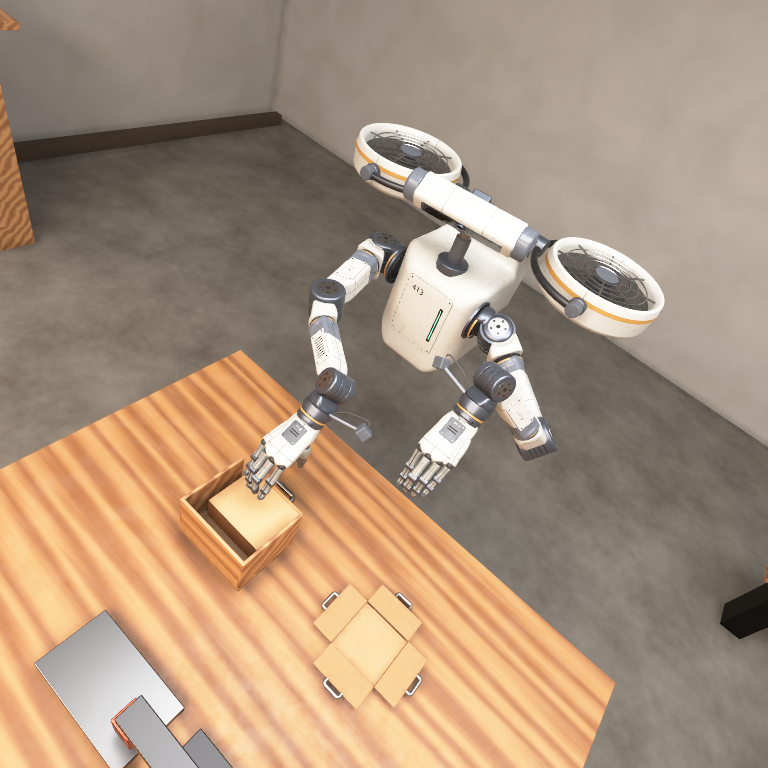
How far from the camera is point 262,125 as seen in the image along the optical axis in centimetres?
414.3

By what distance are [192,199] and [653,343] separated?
3.031 metres

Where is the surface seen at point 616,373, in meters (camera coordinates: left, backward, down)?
(-1.449, -3.237, -0.065)

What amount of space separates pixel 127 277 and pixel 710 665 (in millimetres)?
3089

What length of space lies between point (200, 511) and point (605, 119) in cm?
303.2

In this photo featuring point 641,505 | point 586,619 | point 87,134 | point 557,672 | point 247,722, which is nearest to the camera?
point 247,722

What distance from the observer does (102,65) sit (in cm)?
317.9

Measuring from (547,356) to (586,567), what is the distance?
134.8 cm

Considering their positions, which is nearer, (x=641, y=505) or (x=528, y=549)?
(x=528, y=549)

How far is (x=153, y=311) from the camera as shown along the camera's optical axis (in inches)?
97.50

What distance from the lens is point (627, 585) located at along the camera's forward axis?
219.2cm

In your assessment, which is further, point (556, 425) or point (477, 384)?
point (556, 425)

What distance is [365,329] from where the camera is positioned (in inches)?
111.53

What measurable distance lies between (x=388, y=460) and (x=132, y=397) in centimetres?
109.5

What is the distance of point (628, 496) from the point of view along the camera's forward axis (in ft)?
8.355

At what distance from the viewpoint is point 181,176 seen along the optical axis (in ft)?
10.952

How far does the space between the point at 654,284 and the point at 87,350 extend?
214.8 cm

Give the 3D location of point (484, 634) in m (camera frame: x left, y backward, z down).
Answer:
(-0.211, -1.092, 0.527)

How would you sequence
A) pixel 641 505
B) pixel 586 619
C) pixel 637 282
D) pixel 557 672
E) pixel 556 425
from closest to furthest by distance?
pixel 557 672
pixel 637 282
pixel 586 619
pixel 641 505
pixel 556 425

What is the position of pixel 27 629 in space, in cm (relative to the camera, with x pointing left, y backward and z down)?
(60.0, -87.3, 41.3)

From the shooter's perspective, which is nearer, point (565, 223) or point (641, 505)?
point (641, 505)

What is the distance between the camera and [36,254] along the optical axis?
8.234 feet

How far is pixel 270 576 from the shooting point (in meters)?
1.047
